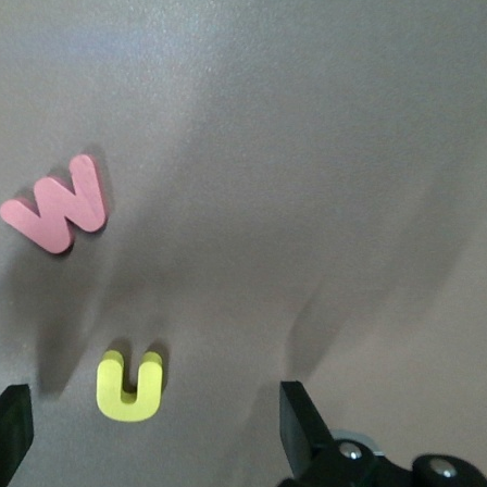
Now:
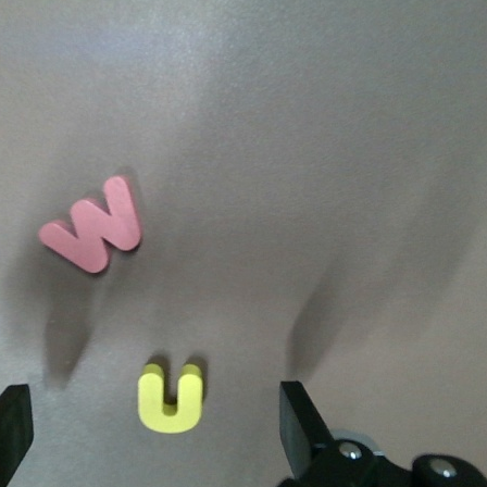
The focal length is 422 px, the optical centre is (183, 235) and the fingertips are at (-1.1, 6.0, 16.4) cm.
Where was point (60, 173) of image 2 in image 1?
[26, 149]
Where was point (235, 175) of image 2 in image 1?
[218, 167]
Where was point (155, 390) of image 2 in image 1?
[115, 377]
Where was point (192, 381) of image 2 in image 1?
[153, 368]
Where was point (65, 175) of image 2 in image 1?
[31, 152]
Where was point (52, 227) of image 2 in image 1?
[14, 205]
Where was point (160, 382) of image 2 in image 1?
[120, 369]
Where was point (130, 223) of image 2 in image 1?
[96, 203]
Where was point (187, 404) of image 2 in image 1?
[146, 392]
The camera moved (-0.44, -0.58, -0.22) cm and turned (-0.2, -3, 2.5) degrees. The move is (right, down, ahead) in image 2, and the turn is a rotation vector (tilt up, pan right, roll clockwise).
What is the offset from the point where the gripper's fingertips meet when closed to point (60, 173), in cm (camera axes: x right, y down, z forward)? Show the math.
In image 1: (26, 149)
Lens distortion: small
Corrected for the turn = (26, 149) rotated by (0.2, 3, -2.5) degrees = (47, 155)
Shift in y = 155 - 173 = -18 px
Pixels from centre = 155 - 235 = -80 px
Depth = (focal length * move down - pixels from centre * move ahead) / shift = (422 * (-0.58) - (-80) * (-0.22)) / (-18) = (-244.76 - 17.6) / (-18) = -262.36 / (-18) = 14.6 cm
Right of the camera = (x - centre x) * depth / focal length = (60 - 183) * 14.6 / 422 = -4.3 cm
Down from the camera = (y - centre y) * depth / focal length = (173 - 235) * 14.6 / 422 = -2.1 cm
From the fingertips = (right, down, depth) - fingertips = (-4.3, -2.1, 14.6) - (-1.1, 6.0, 16.4) = (-3.2, -8.1, -1.8) cm
Between the fingers? no
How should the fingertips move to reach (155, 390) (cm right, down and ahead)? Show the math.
In image 1: (115, 377)
Lens distortion: small
Corrected for the turn = (115, 377) rotated by (0.2, 3, -2.5) degrees = (144, 377)
Shift in y = 377 - 390 = -13 px
Pixels from centre = 377 - 235 = 142 px
Depth = (focal length * move down - pixels from centre * move ahead) / shift = (422 * (-0.58) - 142 * (-0.22)) / (-13) = (-244.76 - (-31.24)) / (-13) = -213.52 / (-13) = 16.4 cm
Right of the camera = (x - centre x) * depth / focal length = (155 - 183) * 16.4 / 422 = -1.1 cm
Down from the camera = (y - centre y) * depth / focal length = (390 - 235) * 16.4 / 422 = 6.0 cm
From the fingertips = (right, down, depth) - fingertips = (-1.1, 6.0, 16.4) - (-1.1, 6.0, 16.4) = (0.0, 0.0, 0.0) cm
Between the fingers? yes
